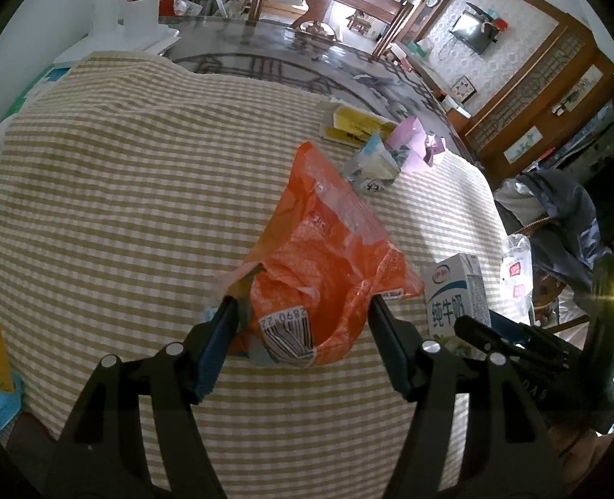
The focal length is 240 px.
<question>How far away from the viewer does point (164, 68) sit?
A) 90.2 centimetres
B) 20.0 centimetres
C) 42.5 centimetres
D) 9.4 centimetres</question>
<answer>B</answer>
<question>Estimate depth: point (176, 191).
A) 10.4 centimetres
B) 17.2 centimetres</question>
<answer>B</answer>
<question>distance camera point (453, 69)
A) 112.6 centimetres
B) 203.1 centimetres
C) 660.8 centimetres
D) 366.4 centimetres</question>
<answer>B</answer>
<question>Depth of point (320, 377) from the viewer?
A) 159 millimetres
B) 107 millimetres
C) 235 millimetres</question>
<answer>A</answer>
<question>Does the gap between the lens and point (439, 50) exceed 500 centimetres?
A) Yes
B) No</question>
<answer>B</answer>
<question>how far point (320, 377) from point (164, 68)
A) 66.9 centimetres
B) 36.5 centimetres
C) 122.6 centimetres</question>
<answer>B</answer>
